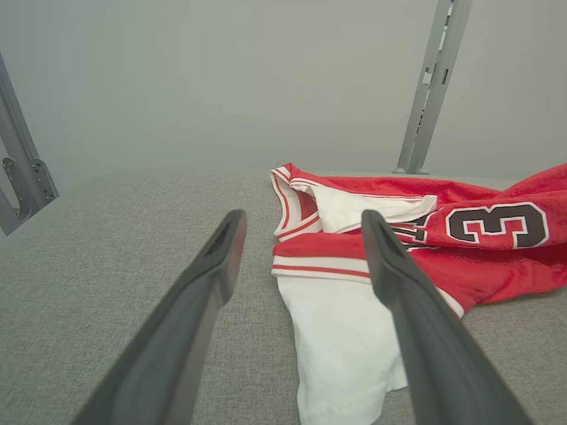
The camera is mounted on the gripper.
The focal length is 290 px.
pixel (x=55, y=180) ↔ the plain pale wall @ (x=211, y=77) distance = 0.540 m
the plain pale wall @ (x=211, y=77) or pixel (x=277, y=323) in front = pixel (x=277, y=323)
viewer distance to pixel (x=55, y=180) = 0.804 m
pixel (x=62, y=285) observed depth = 0.251 m
